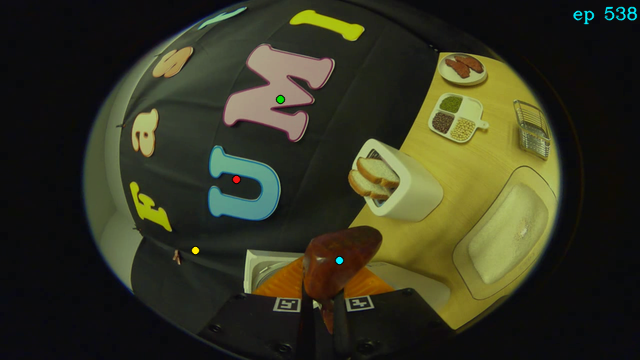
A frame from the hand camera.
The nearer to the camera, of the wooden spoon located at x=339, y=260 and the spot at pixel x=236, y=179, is the wooden spoon located at x=339, y=260.
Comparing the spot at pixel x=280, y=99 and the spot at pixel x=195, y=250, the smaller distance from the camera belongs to the spot at pixel x=280, y=99.
